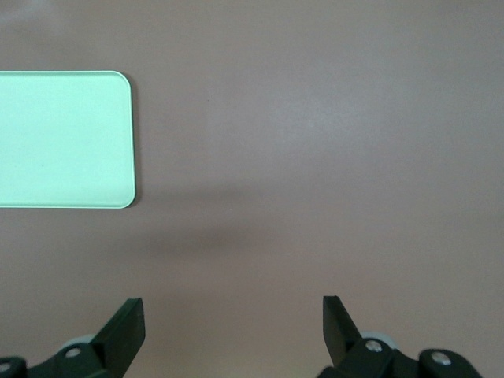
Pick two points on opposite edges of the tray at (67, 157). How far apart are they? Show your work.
Real size ≈ 26.7 cm
Edges: (67, 72), (67, 207)
Size in pixels = 207 − 72 = 135 px
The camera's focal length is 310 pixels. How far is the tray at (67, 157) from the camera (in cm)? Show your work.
Distance = focal length × real size / size in pixels = 310 × 26.7 / 135 = 61.3 cm
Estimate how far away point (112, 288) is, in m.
0.643
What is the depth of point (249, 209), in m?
0.611
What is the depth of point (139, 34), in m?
0.573
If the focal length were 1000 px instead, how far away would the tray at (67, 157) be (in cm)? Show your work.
Distance = focal length × real size / size in pixels = 1000 × 26.7 / 135 = 197.8 cm
